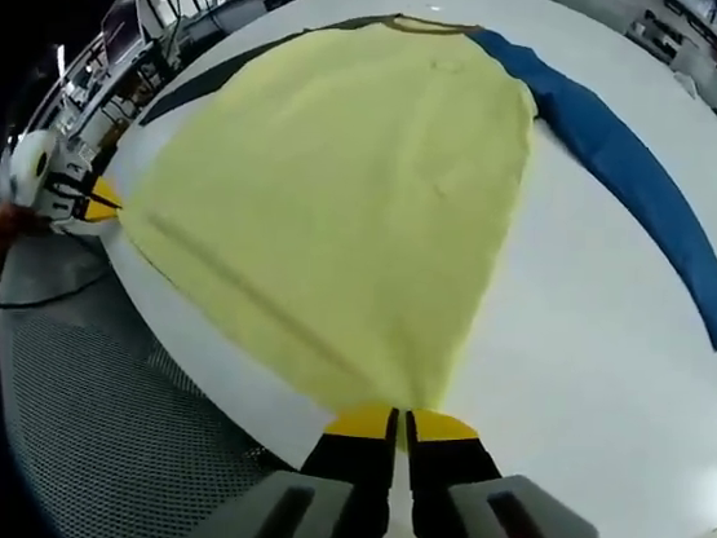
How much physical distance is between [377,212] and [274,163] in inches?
3.60

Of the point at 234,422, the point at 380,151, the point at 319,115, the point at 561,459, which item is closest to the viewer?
the point at 561,459

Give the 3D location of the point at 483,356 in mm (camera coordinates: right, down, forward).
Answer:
(59, 41, 115)

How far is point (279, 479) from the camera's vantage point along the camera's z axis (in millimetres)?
53

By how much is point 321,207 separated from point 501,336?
12.3cm

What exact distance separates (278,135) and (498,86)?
7.50 inches

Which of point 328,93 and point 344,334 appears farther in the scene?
point 328,93

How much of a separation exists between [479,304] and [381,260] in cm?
5.5

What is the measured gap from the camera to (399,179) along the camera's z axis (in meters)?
0.157

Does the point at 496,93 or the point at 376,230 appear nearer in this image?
the point at 376,230

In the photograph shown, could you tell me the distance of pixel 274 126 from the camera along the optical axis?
7.89 inches

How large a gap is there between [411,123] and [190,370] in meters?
0.222

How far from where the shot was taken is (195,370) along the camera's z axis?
0.461 feet

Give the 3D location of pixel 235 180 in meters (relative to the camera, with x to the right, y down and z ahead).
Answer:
(-0.095, -0.067, 0.185)

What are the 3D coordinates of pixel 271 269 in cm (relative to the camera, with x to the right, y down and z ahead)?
(-5.0, 0.0, 15.1)

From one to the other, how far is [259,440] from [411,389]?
88 millimetres

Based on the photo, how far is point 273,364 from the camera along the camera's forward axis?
5.22 inches

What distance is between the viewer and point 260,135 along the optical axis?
20.0cm

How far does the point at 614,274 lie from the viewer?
111mm

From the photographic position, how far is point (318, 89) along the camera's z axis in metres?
0.209

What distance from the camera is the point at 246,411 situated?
0.414ft

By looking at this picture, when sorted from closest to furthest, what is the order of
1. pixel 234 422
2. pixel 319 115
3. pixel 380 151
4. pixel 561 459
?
pixel 561 459 < pixel 234 422 < pixel 380 151 < pixel 319 115
